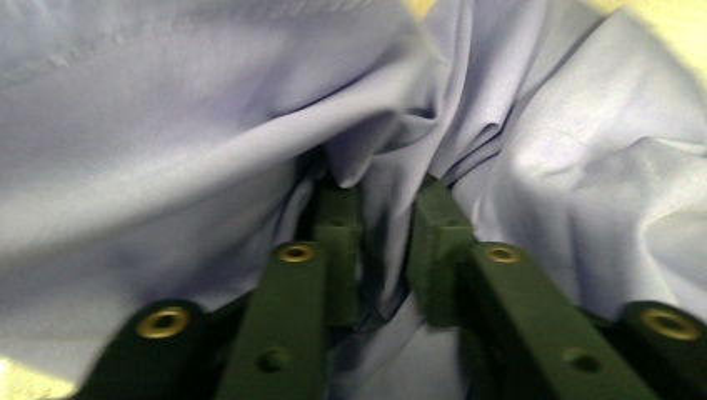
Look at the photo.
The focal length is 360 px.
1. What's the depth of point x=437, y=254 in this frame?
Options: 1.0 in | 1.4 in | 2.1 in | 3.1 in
3.1 in
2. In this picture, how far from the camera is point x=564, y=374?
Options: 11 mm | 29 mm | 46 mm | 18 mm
46 mm
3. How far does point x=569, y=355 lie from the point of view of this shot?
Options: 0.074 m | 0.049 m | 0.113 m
0.049 m
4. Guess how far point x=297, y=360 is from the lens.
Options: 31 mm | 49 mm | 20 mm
49 mm
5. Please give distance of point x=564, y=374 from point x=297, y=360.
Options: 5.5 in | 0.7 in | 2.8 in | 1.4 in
1.4 in
